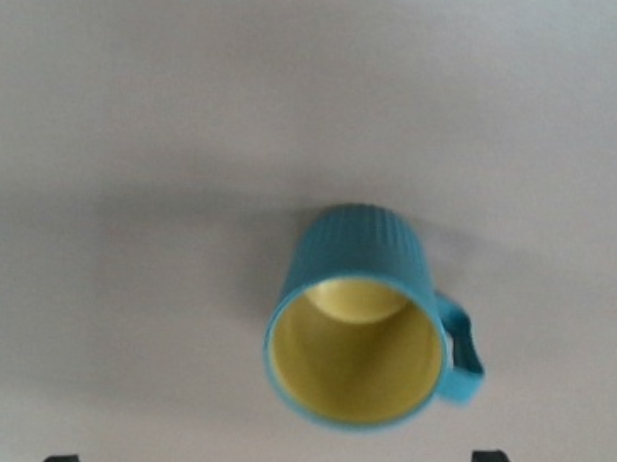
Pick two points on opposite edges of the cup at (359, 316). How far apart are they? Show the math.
True span: about 11.3 cm
Edge pixels: (330, 210), (390, 424)
Apparent span = sqrt((390 - 330)^2 + (424 - 210)^2) = 222 px
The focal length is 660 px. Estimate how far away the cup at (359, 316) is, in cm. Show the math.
Distance = focal length * true span / apparent span = 660 * 11.3 / 222 = 33.6 cm
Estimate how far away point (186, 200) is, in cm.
36.7
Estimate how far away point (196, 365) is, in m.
0.408
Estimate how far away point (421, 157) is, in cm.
34.5
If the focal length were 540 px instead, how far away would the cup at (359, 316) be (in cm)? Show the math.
Distance = focal length * true span / apparent span = 540 * 11.3 / 222 = 27.5 cm
